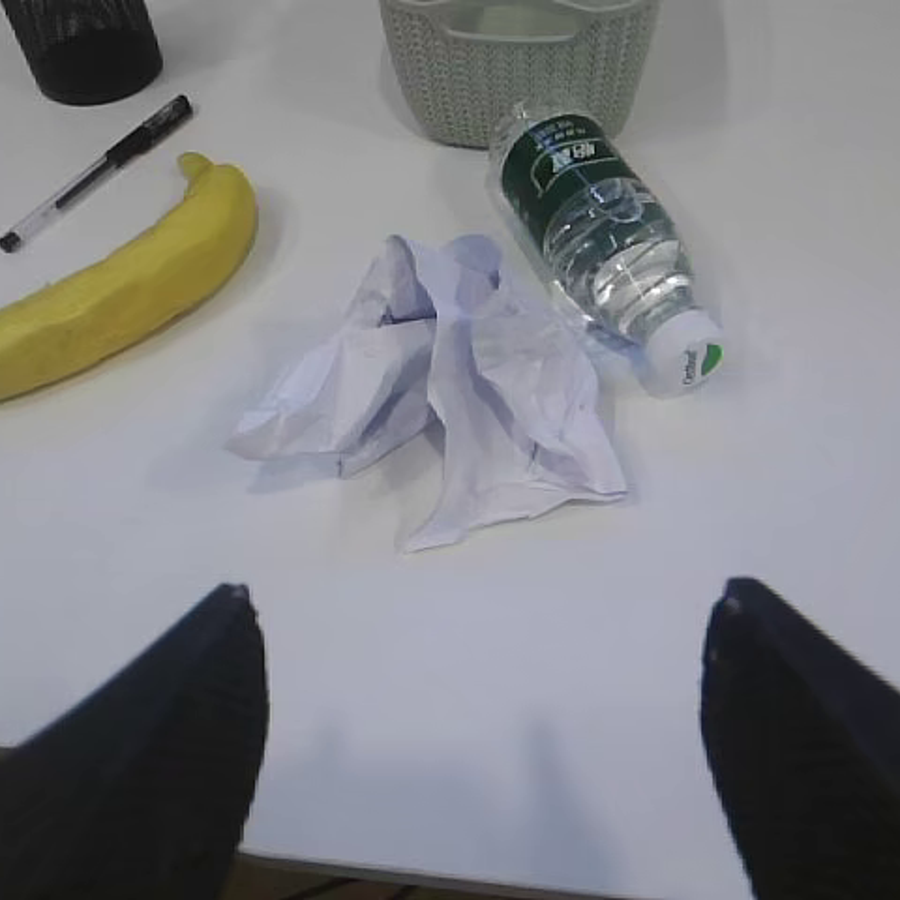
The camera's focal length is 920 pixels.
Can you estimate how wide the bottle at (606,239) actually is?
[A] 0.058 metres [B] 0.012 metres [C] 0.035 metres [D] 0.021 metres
[A] 0.058 metres
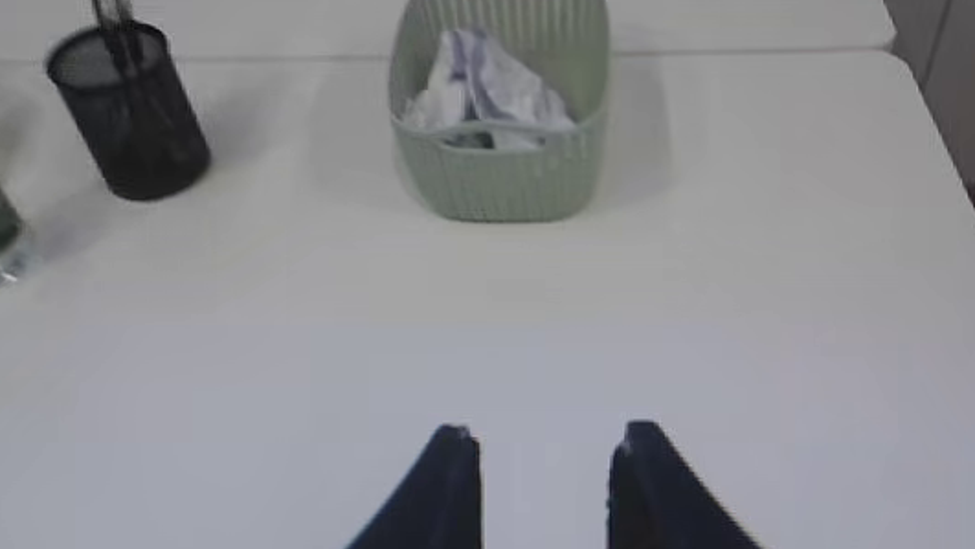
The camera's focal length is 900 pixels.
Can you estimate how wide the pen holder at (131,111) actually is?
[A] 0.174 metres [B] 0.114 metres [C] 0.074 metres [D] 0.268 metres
[C] 0.074 metres
